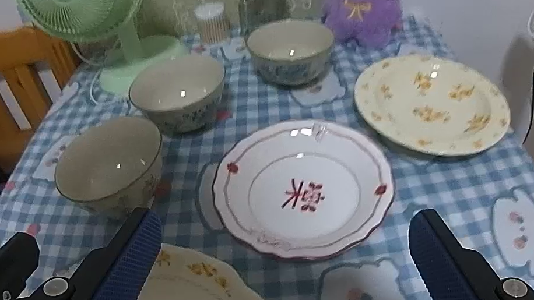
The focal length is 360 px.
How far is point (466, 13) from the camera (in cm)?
68.7
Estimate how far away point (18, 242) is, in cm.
11.1
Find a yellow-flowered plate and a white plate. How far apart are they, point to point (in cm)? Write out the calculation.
Yellow-flowered plate: at (437, 107), depth ≈ 45.2 cm
White plate: at (304, 189), depth ≈ 36.8 cm
Difference in the image plane ≈ 20.4 cm
Depth difference = 45.2 - 36.8 = 8.4 cm
Total distance = sqrt(difference in the image plane^2 + depth difference^2) = sqrt(20.4^2 + 8.4^2) = 22.1 cm
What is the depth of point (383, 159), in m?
0.354
